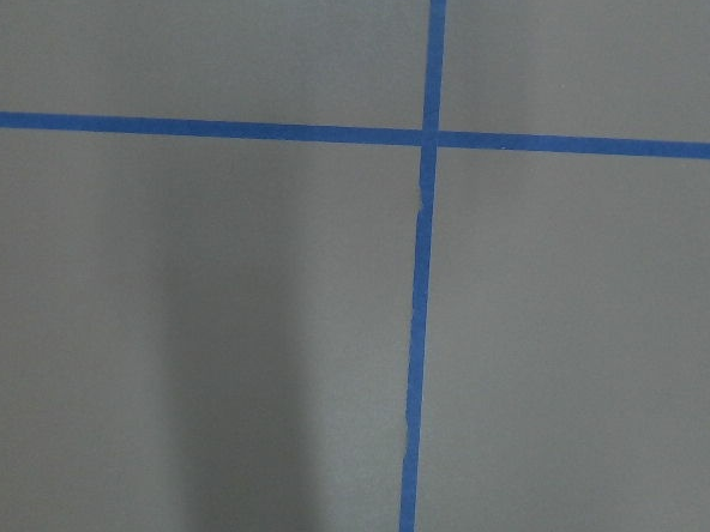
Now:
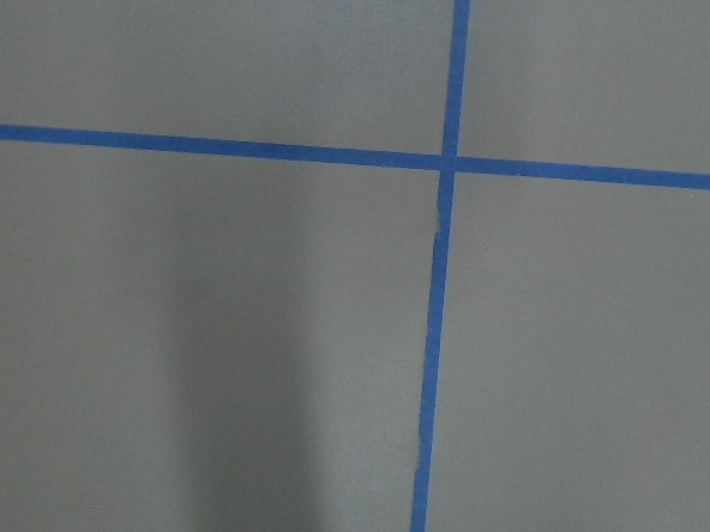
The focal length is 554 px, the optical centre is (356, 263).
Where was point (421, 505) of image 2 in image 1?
[410, 491]
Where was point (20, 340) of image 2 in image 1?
out of view
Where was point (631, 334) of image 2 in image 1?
[624, 312]
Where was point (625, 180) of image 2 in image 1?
[615, 151]
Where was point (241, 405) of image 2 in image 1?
[223, 393]
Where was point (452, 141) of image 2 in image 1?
[433, 115]
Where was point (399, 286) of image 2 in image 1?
[382, 268]
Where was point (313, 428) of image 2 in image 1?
[297, 415]
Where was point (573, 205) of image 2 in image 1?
[561, 178]
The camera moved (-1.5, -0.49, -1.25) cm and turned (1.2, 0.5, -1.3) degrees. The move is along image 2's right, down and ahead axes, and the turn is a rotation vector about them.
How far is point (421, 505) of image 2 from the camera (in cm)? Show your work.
Same point in image 1: (410, 491)
Lens distortion: small
Corrected for the turn = (410, 491) rotated by (-1.2, -0.5, 1.3) degrees = (400, 506)
Disparity in x = 400 − 421 = -21 px
Pixels from centre = 400 − 356 = 44 px
Depth = (focal length × move right − pixels from centre × move ahead) ÷ disparity = (554 × (-1.5) − 44 × (-1.25)) ÷ (-21) = (-831 − (-55)) ÷ (-21) = -776 ÷ (-21) = 37.0 cm
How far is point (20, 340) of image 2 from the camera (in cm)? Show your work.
Same point in image 1: out of view, so can't triangulate
Estimated depth ≈ 37.1 cm
